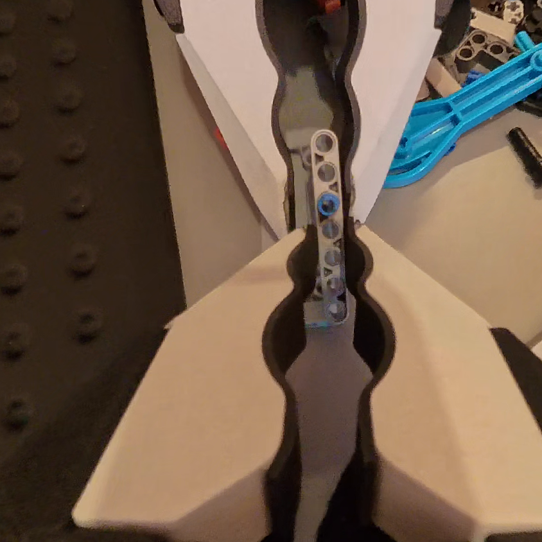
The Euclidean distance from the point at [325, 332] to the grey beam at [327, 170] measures 5.6 centimetres.
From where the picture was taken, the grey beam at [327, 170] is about 14.6 centimetres away.
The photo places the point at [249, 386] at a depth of 8.3 centimetres.
